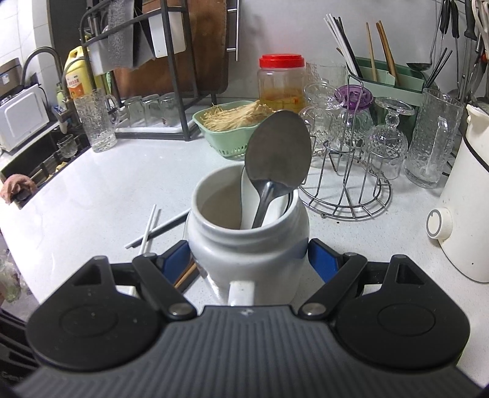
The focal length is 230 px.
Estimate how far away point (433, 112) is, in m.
0.231
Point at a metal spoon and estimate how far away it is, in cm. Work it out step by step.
Position in the image: (277, 158)
Endpoints: (246, 171), (310, 164)
Size in the image = √((310 - 246)² + (171 - 164)²) = 64 px
Physical size ≈ 3.5 cm
Distance from the camera = focal length · physical size / size in the image = 230 · 3.5 / 64 = 12.6 cm
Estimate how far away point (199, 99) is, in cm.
47.8
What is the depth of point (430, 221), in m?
0.215
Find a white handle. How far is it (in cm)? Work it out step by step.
Position in the image: (241, 290)
Endpoints: (228, 293), (254, 293)
Size in the image = 254 - 228 = 26 px
Physical size ≈ 1.3 cm
Distance from the camera = focal length · physical size / size in the image = 230 · 1.3 / 26 = 11.5 cm
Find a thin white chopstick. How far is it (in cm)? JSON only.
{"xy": [152, 216], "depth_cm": 29.7}
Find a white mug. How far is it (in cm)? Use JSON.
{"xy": [248, 267], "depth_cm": 10.6}
